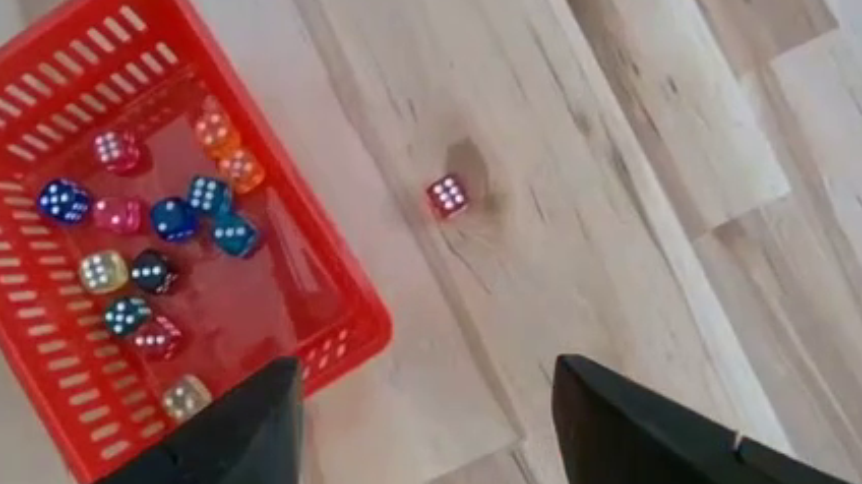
An instruction says 'move ___ from the dice at (66, 198) to reach the red die at (446, 194)' in the camera's view. Which word would make it wrong, left or right?
Left
A guess about which side of the red die at (446, 194) the dice at (66, 198) is on turned out incorrect. Which side was guessed, right or left?
Right
Would the basket at (120, 64) appear on the left or right if this photo were shown unmirrored?
Left
